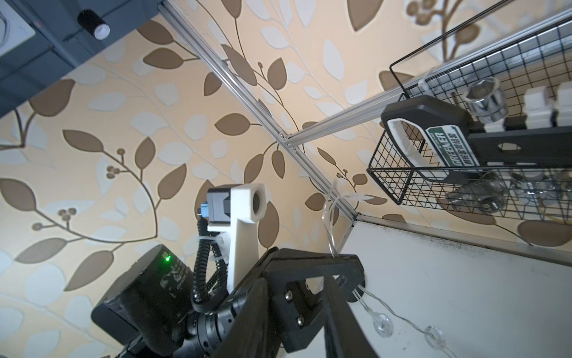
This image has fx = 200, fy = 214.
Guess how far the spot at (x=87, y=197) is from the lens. About 512mm
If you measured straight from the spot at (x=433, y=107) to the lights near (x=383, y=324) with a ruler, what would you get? About 540mm
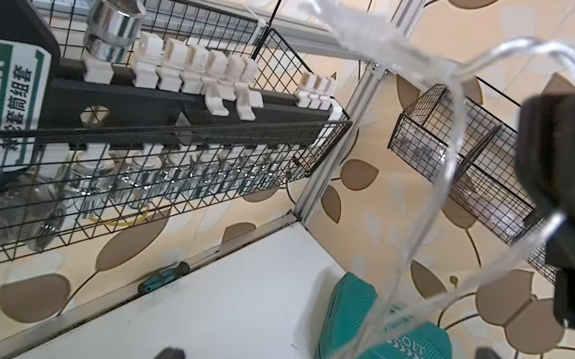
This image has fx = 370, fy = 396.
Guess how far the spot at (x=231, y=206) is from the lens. About 688mm
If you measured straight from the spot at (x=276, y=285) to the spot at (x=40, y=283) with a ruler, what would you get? About 360mm
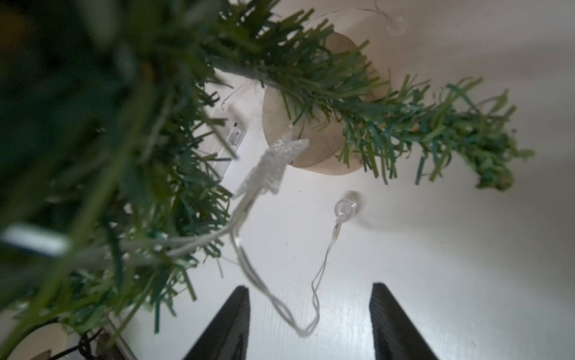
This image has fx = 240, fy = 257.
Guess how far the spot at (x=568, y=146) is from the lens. About 121mm
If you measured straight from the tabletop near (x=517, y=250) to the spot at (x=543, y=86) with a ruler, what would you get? About 89mm
